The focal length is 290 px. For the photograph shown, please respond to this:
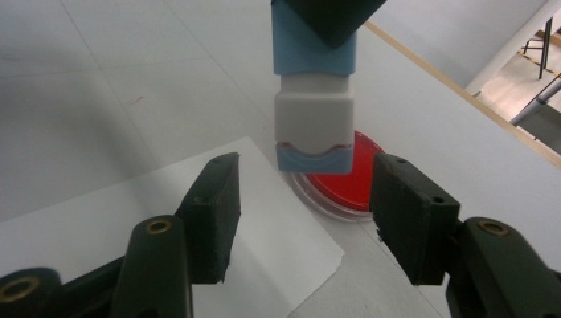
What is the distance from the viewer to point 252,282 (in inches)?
5.52

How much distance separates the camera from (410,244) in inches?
3.05

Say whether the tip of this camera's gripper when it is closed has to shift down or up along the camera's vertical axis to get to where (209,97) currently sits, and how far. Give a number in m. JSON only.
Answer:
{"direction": "up", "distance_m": 0.054}

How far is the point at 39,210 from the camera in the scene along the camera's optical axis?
13.2 cm

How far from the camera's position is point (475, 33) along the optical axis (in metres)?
1.368

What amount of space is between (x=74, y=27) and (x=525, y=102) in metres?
2.997

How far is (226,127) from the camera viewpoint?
20.5cm

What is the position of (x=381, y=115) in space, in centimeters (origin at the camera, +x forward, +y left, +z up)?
(28.3, -10.0, 4.2)

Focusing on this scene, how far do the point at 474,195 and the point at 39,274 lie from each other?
0.286m

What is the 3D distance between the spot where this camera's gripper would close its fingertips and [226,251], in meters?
0.042

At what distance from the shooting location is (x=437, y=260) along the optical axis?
0.074 metres

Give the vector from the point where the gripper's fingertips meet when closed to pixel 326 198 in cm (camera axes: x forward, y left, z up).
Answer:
(6.4, -1.9, -1.8)

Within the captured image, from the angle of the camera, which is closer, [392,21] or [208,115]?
[208,115]

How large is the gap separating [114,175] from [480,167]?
1.013ft

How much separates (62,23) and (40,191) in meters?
0.160

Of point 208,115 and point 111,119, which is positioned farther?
point 208,115

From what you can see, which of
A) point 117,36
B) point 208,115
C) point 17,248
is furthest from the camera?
point 117,36

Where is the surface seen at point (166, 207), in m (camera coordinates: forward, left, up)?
(0.152, 0.060, -0.026)

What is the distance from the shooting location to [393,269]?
17.1 cm

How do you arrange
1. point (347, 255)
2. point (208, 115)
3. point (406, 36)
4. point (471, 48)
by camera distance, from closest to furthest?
point (347, 255), point (208, 115), point (471, 48), point (406, 36)

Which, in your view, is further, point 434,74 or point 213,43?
point 434,74

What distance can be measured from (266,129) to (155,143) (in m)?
0.079

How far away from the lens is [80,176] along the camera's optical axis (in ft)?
0.488

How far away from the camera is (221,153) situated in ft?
0.613

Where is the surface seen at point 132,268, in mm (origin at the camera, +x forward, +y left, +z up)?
(55, 29, -21)

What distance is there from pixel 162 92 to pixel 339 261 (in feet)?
0.547

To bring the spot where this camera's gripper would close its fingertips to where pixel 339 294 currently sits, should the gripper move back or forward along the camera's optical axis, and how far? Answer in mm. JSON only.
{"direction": "forward", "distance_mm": 38}
